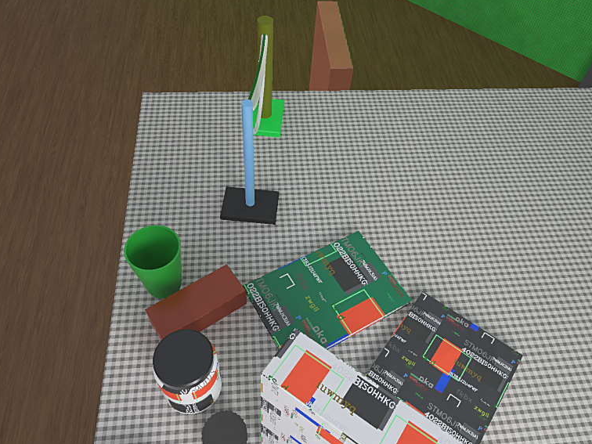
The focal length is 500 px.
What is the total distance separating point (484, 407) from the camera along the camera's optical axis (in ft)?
2.257

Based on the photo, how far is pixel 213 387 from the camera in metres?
0.642

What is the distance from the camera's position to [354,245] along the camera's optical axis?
2.743ft

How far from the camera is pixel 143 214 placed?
2.841ft

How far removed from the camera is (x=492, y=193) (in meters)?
0.936

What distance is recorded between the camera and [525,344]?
2.501 ft

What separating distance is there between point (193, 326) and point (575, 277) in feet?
2.077

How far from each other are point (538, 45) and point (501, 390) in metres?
2.134

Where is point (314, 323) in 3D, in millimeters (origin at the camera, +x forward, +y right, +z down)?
(750, 28, 153)

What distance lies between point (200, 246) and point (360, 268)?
26.8cm

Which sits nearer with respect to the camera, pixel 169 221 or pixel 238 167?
pixel 169 221

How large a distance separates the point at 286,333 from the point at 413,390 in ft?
0.644

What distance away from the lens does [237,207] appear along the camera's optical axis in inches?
34.09

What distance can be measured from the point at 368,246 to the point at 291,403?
0.439m

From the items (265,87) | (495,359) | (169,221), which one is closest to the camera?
(495,359)

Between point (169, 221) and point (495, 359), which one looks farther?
point (169, 221)

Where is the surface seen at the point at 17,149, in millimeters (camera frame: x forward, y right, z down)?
(1881, -1042, -270)

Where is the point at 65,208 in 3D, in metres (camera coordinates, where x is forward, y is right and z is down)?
(1.737, -0.798, -0.046)

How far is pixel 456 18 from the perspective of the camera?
252.7 centimetres

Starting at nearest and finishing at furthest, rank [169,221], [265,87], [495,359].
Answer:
[495,359] < [169,221] < [265,87]

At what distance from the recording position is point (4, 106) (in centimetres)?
201.2

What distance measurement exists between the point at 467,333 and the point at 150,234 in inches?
19.51

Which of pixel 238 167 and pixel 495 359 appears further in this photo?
pixel 238 167
